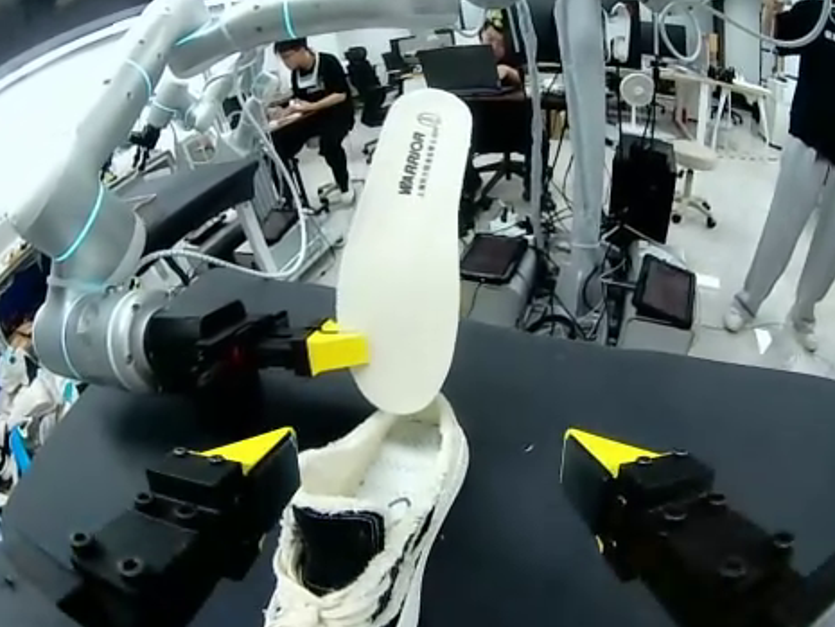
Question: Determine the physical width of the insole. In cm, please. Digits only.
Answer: 7.6

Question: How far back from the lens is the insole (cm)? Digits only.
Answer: 24.2

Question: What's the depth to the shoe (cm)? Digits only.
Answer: 15.1

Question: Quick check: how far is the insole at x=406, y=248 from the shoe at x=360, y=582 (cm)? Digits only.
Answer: 19.9

